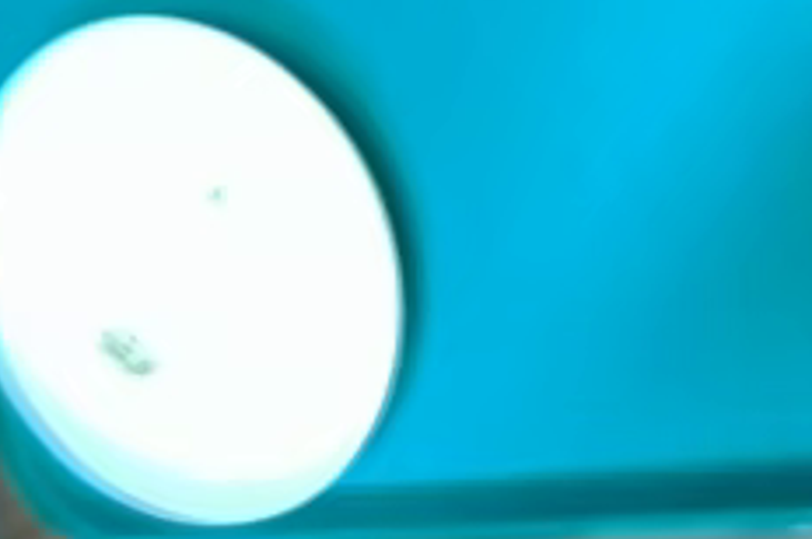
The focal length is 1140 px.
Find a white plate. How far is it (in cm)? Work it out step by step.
Pixel: (180, 264)
Opposite edges: (0, 90), (359, 448)
Apparent size = sqrt((359 - 0)**2 + (448 - 90)**2) = 507 px
True size ~ 18.8 cm
Distance from the camera = focal length * true size / apparent size = 1140 * 18.8 / 507 = 42.3 cm
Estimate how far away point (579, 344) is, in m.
0.362
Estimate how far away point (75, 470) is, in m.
0.461
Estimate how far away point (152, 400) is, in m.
0.434
